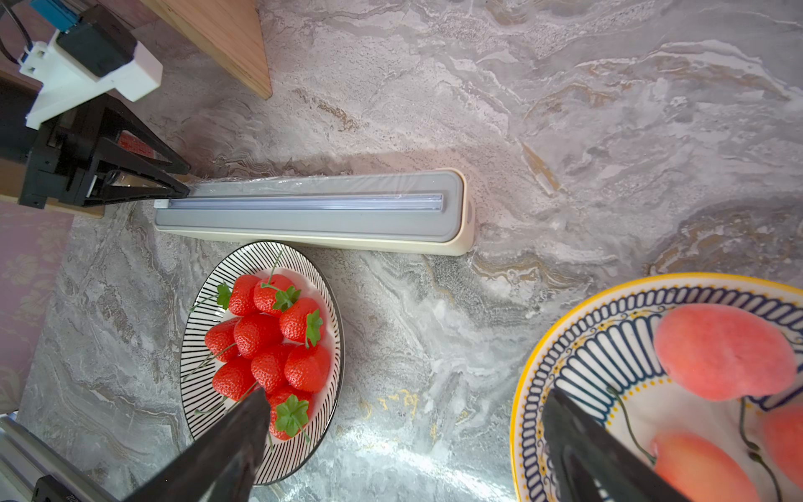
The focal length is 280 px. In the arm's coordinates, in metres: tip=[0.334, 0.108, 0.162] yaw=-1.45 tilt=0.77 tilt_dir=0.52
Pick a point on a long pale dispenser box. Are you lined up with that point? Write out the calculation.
Long pale dispenser box: at (313, 217)
Going straight down, the gripper lands at: (468, 356)
Offset right in the picture ~ -0.115 m
Offset up in the picture ~ 0.104 m
Picture right, in the arm's axes = (cos(yaw), sin(yaw)) = (cos(-1.45), sin(-1.45)) = (0.121, -0.993)
Picture up, in the arm's axes = (-sin(yaw), cos(yaw)) = (0.993, 0.121)
Move = offset right * picture right + offset up * picture up = -0.115 * (0.121, -0.993) + 0.104 * (0.993, 0.121) = (0.089, 0.127) m
Goal = tip + move = (0.334, 0.108) + (0.089, 0.127) = (0.423, 0.235) m
Distance to move = sqrt(0.089**2 + 0.127**2) = 0.155 m
Lined up (within 0.02 m)? 0.155 >= 0.02, so no
